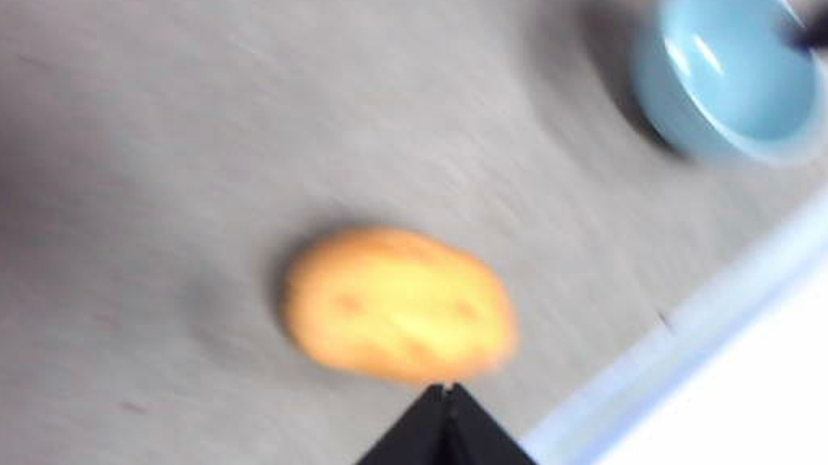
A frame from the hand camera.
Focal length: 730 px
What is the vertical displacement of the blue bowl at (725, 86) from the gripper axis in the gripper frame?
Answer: Up: 12 millimetres.
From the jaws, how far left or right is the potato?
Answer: Left: 21 millimetres.
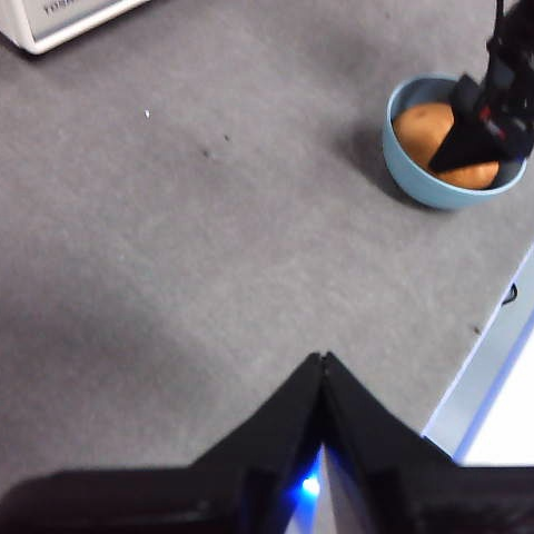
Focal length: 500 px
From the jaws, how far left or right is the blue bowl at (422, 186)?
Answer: Right: 77 millimetres.
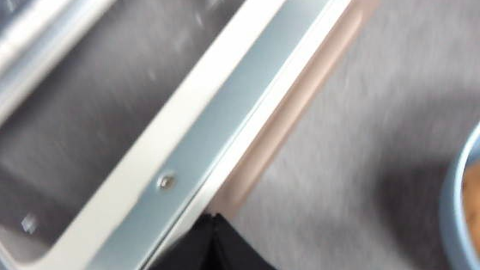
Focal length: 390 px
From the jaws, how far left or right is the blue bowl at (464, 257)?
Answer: Right: 119 millimetres.
